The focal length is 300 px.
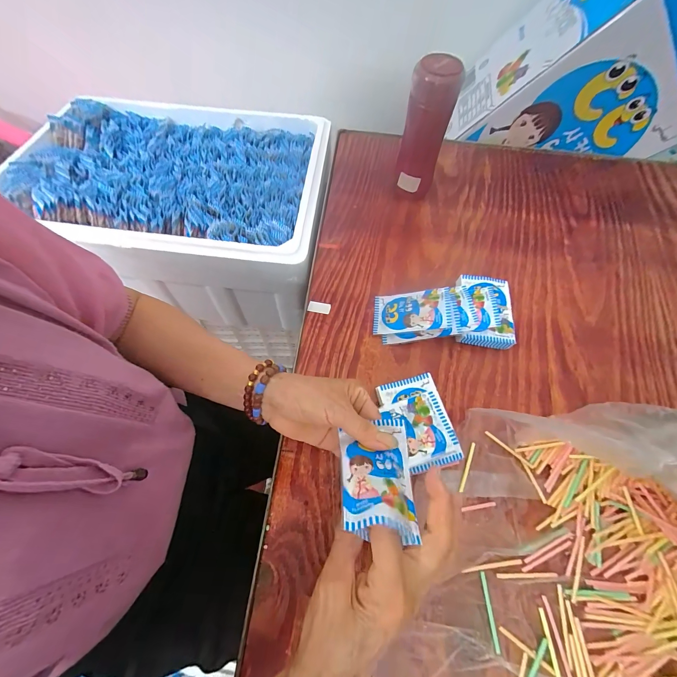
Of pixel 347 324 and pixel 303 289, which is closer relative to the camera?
pixel 347 324

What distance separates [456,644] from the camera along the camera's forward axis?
0.911 ft

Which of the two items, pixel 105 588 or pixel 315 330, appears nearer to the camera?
pixel 105 588

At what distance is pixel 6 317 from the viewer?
0.178 metres

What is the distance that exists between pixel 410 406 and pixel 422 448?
0.158ft

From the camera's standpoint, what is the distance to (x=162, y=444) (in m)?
0.286

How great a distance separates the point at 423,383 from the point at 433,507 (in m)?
0.171

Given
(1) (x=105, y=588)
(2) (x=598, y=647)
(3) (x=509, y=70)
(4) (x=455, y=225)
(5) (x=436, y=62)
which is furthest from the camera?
(3) (x=509, y=70)

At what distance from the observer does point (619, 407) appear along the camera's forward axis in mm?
268

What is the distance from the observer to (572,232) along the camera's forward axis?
53.1cm

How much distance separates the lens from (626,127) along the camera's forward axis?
0.579m

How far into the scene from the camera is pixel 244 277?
19.95 inches

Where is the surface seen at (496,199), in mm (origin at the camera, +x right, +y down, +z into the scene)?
(289, -254, 556)

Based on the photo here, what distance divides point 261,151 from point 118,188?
0.280m

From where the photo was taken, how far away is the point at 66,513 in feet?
0.632

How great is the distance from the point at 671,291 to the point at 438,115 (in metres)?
0.442

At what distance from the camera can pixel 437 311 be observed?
0.400 metres

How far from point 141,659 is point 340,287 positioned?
1.665ft

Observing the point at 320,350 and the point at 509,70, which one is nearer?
the point at 320,350

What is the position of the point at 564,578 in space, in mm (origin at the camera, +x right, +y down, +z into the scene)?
(227, 241, 304)

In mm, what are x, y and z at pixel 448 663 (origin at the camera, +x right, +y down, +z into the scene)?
(99, 293, 273)

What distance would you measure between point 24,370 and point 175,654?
0.387 m

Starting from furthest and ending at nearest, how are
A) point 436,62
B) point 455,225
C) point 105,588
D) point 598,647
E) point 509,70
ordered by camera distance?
point 509,70, point 455,225, point 436,62, point 598,647, point 105,588
